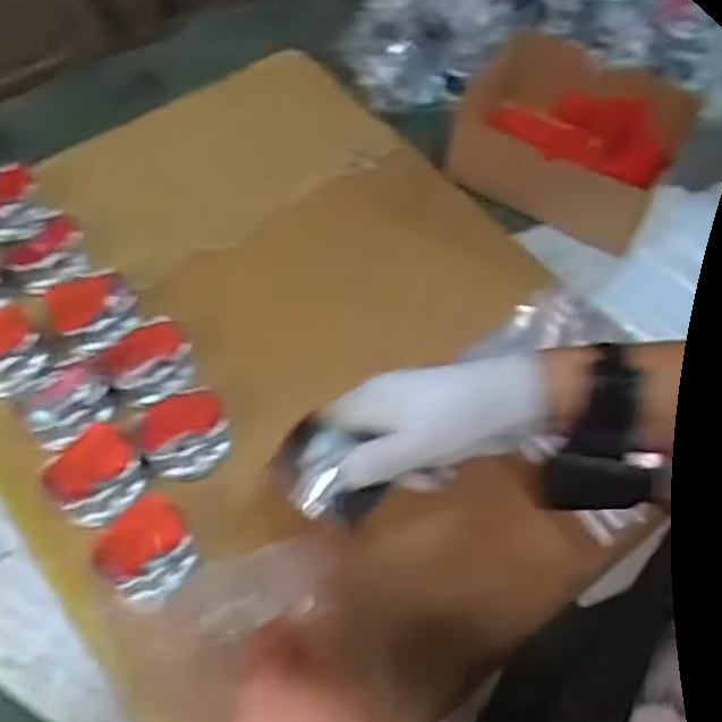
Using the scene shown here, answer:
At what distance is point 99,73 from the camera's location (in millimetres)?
891

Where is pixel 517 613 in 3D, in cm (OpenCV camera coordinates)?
(11.9, 19.3, 61.5)

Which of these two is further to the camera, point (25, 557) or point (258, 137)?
point (258, 137)

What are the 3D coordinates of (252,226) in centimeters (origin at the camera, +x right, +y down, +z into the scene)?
(-10.5, -13.0, 78.2)

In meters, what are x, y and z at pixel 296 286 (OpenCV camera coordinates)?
(-0.061, -0.070, 0.759)

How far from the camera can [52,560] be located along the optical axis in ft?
2.02

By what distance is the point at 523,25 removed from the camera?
33.30 inches

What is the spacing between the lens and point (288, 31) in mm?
981

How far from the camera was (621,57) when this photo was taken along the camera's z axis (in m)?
0.79

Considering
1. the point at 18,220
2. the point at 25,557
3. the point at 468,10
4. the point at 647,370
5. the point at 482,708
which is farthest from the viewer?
the point at 468,10

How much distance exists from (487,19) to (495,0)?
0.084 feet

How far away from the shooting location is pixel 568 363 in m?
0.47

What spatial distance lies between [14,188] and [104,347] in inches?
7.01

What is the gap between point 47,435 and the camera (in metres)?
0.63

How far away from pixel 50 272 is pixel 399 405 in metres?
0.39

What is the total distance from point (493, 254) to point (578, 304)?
0.10 m

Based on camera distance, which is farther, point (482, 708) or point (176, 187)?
point (176, 187)

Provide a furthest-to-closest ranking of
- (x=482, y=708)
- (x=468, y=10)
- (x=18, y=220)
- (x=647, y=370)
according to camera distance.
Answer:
1. (x=468, y=10)
2. (x=18, y=220)
3. (x=482, y=708)
4. (x=647, y=370)

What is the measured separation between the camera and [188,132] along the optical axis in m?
0.78

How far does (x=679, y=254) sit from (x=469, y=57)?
0.30m

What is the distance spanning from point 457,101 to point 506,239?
0.539 ft

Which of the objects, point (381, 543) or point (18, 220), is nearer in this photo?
point (381, 543)

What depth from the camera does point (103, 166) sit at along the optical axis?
0.75 metres
